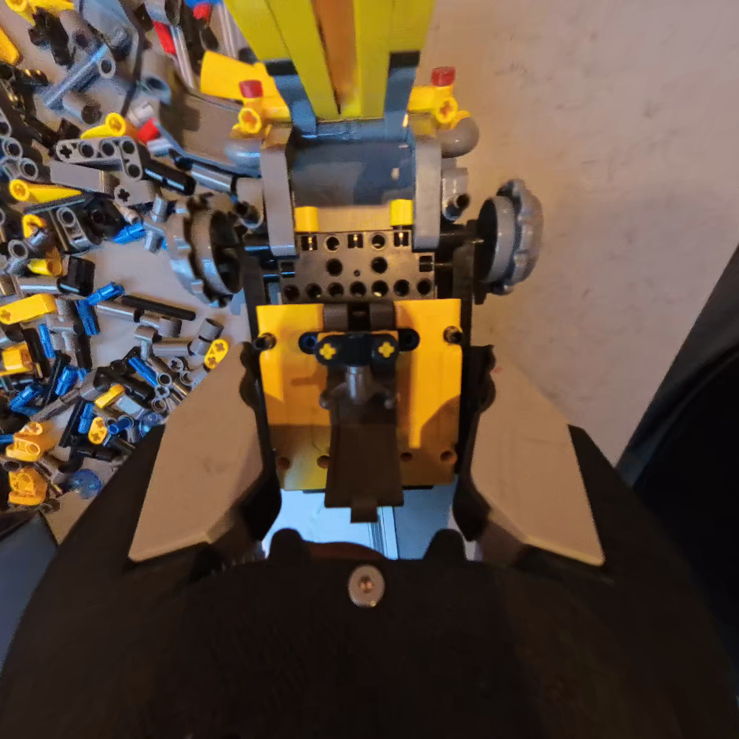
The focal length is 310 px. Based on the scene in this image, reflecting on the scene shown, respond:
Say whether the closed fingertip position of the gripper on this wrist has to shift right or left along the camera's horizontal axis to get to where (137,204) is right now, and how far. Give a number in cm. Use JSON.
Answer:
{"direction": "left", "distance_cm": 9.5}

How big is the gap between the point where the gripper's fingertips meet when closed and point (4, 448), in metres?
0.195

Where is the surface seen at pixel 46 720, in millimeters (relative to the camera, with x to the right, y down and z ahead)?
(-42, 46, 40)

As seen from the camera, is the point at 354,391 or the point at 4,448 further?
the point at 4,448

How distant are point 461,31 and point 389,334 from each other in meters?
0.123

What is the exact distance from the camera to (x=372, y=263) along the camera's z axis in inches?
4.37

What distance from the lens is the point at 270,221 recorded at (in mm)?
102

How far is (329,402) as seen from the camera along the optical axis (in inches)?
4.24

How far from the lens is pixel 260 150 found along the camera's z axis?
0.321ft

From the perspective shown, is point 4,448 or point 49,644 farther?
point 4,448

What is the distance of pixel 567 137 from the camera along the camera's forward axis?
5.02 inches

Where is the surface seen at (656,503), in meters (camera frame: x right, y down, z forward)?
(0.241, 0.113, 0.261)

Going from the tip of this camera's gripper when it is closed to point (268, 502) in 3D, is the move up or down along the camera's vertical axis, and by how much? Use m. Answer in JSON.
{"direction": "down", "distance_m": 0.046}

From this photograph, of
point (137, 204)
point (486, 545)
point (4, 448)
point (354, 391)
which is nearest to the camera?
point (486, 545)

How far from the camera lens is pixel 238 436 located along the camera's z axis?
0.269 feet

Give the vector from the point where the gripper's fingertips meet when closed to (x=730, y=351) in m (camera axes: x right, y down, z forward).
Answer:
(0.290, 0.001, 0.097)

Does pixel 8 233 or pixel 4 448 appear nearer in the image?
pixel 8 233

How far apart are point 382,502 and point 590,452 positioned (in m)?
0.057

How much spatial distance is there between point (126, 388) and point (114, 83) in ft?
0.404

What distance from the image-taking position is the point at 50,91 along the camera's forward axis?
0.383ft

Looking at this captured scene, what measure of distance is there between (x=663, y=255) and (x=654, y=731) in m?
0.170

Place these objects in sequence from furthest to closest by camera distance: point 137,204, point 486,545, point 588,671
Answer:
point 137,204, point 486,545, point 588,671

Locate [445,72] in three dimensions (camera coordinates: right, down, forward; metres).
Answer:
(0.024, -0.095, 0.099)

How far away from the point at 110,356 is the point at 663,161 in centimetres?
26.2

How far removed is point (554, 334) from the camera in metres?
0.148

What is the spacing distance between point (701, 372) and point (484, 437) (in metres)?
0.298

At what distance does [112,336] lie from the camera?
147mm
